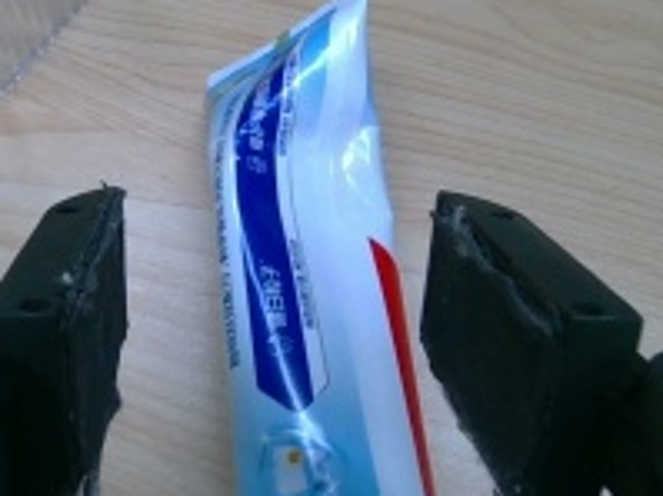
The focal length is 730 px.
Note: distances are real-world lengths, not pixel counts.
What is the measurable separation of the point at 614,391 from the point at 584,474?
0.01 metres

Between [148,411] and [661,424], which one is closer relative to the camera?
[661,424]

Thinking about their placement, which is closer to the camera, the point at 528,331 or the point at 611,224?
the point at 528,331

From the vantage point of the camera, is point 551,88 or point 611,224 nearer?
point 611,224

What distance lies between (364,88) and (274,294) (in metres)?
0.07

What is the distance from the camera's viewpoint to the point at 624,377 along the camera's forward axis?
79mm

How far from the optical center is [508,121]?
0.23 m

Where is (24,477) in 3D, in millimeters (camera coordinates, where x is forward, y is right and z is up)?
(75, -33, -25)

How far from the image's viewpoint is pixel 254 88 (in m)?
0.18

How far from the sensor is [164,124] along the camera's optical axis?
21.4cm

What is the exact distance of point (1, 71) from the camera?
206mm

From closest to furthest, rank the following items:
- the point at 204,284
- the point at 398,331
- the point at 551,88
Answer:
the point at 398,331, the point at 204,284, the point at 551,88

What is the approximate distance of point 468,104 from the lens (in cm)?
23.3

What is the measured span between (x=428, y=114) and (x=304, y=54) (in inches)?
2.23

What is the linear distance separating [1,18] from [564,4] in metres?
0.19

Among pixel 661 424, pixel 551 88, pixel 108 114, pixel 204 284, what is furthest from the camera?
pixel 551 88

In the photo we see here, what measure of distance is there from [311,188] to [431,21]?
10.1cm

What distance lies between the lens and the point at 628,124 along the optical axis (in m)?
0.24

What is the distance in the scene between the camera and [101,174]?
0.664 ft

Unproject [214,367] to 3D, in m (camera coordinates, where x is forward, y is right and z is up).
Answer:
(0.180, -0.029, -0.030)

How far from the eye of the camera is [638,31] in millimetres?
258

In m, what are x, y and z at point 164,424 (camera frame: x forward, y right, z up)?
(0.171, -0.040, -0.042)

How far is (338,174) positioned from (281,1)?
0.09m
